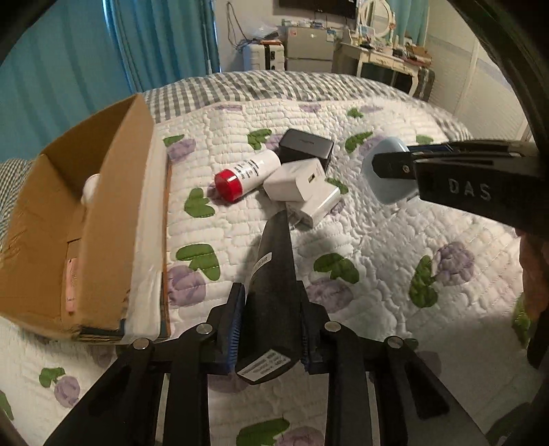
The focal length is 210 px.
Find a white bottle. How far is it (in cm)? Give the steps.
Location: (244, 175)
Edges: (240, 162), (256, 187)
Span in the image = √((256 − 240)² + (187 − 162)²) = 30 px
Real span ≈ 3.4 cm
Distance = focal length × real span ÷ span in the image = 210 × 3.4 ÷ 30 = 23.8 cm
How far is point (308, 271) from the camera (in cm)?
19.7
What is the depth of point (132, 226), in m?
0.126
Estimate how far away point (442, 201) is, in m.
0.067
